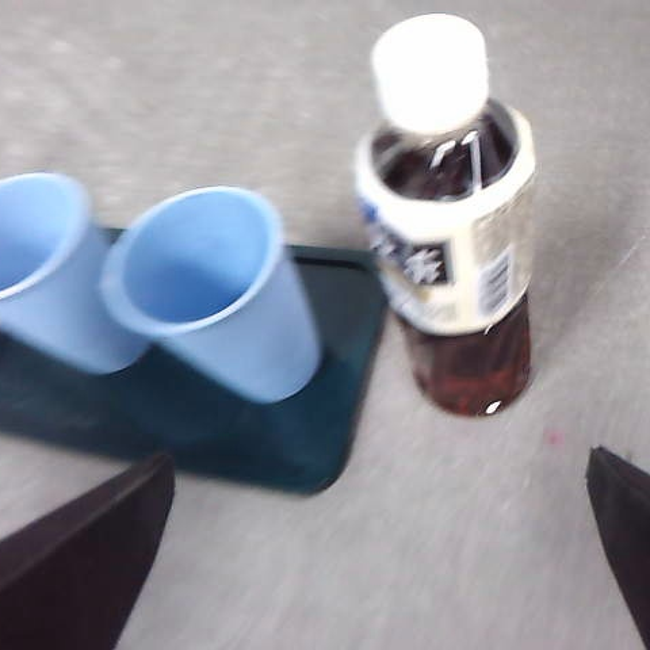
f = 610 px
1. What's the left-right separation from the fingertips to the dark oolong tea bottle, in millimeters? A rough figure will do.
right 23 mm
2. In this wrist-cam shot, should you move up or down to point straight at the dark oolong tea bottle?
up
